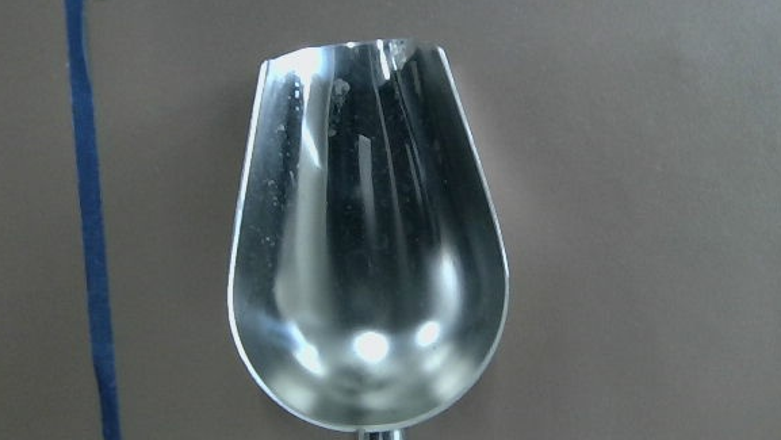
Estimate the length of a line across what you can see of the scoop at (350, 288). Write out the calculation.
Actual span ~ 11.1 cm
Endpoints: (229, 288), (506, 288)
Apparent span = 506 - 229 = 277 px
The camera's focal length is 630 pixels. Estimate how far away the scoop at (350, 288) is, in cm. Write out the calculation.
Distance = focal length * actual span / apparent span = 630 * 11.1 / 277 = 25.2 cm
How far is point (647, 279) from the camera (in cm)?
25.4
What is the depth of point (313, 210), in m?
0.250
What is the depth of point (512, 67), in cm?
25.6
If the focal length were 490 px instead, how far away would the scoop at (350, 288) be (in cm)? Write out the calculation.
Distance = focal length * actual span / apparent span = 490 * 11.1 / 277 = 19.6 cm
